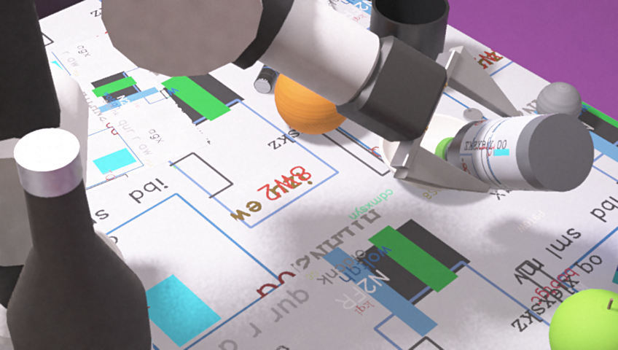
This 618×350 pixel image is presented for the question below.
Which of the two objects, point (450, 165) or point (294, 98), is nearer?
point (450, 165)

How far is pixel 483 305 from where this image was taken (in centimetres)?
81.2

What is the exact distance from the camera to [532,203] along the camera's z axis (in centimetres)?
90.0

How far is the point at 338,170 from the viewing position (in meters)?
0.923

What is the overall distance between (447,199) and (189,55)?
13.21 inches

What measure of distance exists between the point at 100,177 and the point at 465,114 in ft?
1.148

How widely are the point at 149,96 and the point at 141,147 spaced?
75 millimetres

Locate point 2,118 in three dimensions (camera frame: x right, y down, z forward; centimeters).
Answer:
(-18.8, -3.5, 62.5)

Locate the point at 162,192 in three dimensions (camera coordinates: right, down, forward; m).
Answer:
(-0.128, 0.016, 0.896)

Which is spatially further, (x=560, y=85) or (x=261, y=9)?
(x=560, y=85)

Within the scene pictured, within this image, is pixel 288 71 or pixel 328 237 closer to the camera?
pixel 288 71

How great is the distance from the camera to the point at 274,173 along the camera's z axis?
0.919 m

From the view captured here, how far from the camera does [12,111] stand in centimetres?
62.5

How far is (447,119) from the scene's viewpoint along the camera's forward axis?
94.6 centimetres

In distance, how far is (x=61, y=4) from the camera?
2.366 m

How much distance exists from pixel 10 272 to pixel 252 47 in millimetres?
238

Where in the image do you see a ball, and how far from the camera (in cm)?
(559, 100), 94.8 cm

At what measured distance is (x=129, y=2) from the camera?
61.5 centimetres
